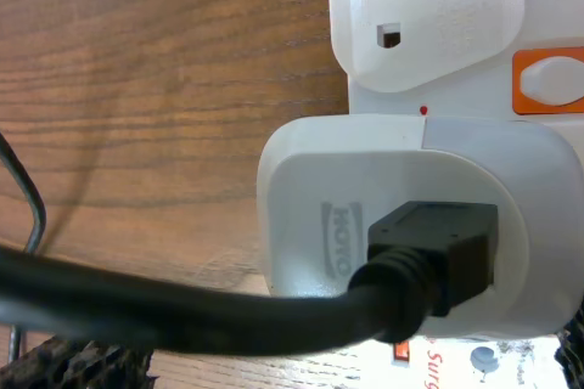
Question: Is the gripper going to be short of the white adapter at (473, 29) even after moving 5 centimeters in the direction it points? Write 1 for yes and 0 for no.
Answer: 0

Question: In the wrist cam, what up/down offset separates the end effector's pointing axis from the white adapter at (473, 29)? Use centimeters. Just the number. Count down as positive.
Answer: -6.2

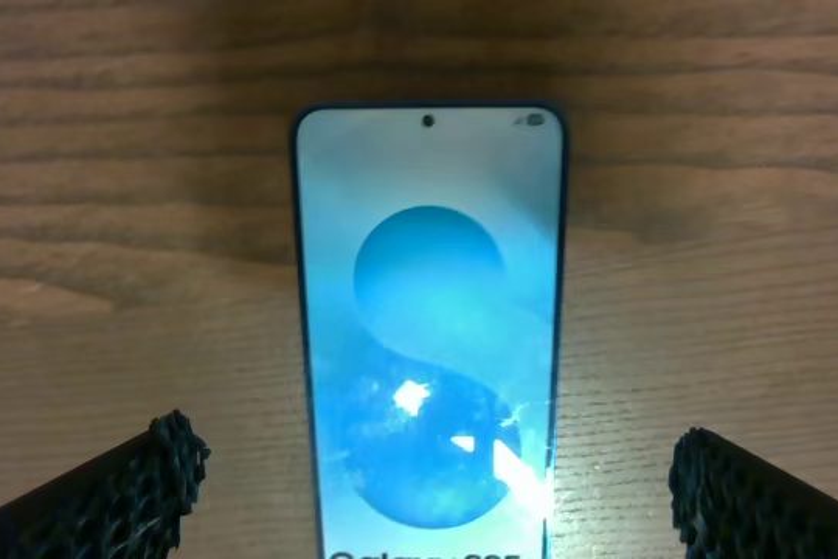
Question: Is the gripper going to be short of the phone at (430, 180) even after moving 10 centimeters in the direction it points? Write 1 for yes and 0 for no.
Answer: 0

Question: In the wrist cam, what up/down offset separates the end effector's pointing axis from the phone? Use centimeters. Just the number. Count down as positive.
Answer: -3.6

